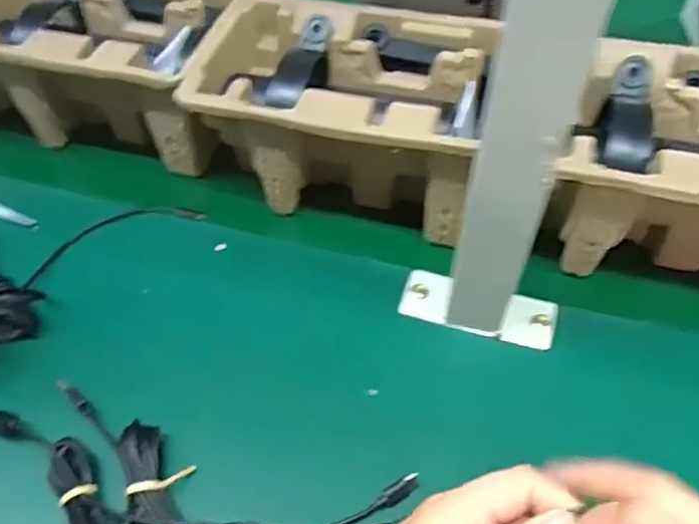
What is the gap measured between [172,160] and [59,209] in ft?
0.326

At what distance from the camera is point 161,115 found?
49.1 centimetres

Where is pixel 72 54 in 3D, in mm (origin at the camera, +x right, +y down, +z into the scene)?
(-199, -148, 453)

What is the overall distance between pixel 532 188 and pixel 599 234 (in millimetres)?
129

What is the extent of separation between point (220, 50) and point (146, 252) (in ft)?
0.525

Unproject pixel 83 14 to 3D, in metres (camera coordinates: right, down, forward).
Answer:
(-0.225, -0.208, 0.535)

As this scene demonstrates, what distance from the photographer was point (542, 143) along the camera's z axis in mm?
307

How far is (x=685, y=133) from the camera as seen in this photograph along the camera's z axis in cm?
45.4

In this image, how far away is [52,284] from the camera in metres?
0.449

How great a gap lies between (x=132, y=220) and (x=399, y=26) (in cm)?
25.0

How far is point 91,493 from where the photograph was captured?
13.92 inches

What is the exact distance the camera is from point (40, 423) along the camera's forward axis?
0.381 m

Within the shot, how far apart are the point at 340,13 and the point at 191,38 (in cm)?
11.7

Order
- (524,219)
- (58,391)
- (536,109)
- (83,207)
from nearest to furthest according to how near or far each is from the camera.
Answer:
(536,109), (524,219), (58,391), (83,207)

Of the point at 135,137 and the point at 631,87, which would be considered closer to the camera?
the point at 631,87

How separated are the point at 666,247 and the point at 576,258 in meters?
0.066

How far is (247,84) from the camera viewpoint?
438 millimetres

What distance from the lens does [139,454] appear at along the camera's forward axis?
1.165ft

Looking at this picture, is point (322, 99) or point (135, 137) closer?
point (322, 99)

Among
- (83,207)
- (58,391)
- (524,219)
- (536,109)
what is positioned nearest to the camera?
(536,109)

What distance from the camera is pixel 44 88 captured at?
20.00 inches

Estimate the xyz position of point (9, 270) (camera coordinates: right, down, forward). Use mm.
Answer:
(-248, 6, 451)

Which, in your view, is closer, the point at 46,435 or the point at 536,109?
the point at 536,109
